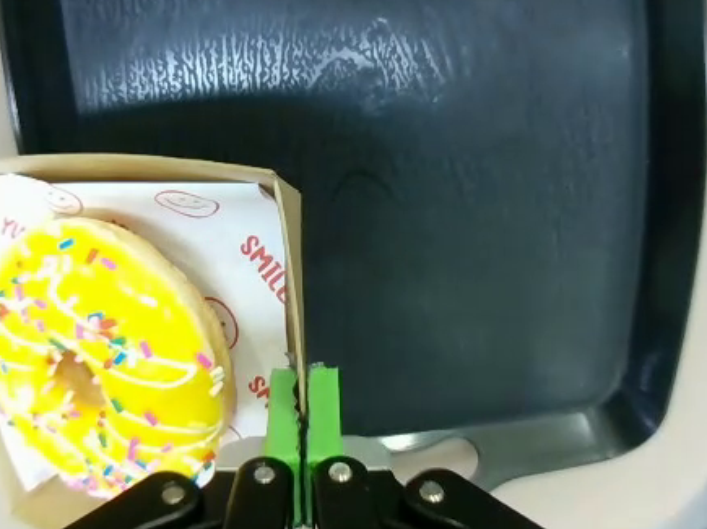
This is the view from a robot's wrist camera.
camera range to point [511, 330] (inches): 10.9
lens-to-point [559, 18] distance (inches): 8.8
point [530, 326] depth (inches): 10.9
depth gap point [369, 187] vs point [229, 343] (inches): 3.3
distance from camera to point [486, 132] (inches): 9.4
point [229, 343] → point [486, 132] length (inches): 5.6
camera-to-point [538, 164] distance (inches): 9.7
